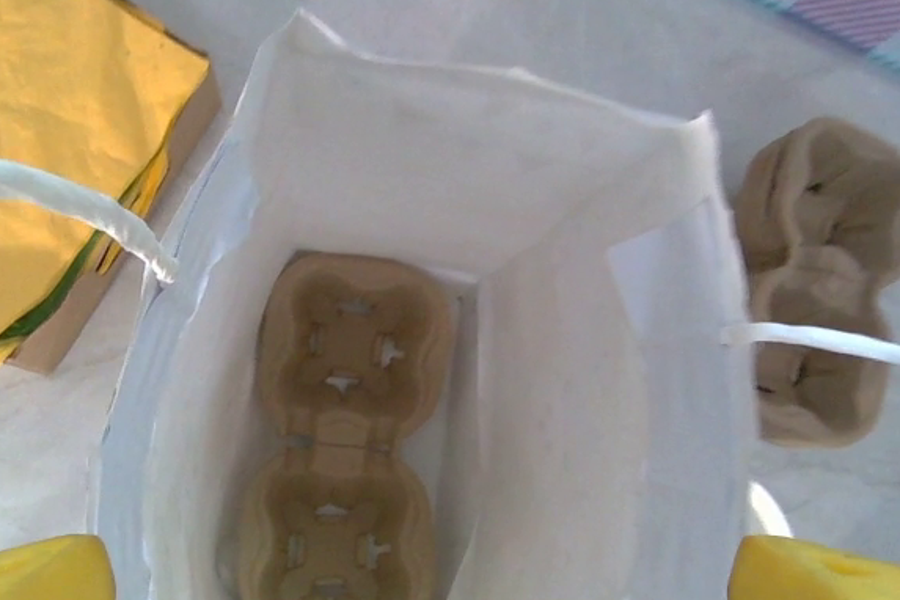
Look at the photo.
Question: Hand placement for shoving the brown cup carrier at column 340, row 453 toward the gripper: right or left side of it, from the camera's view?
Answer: left

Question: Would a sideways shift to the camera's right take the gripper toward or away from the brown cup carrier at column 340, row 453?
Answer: away from

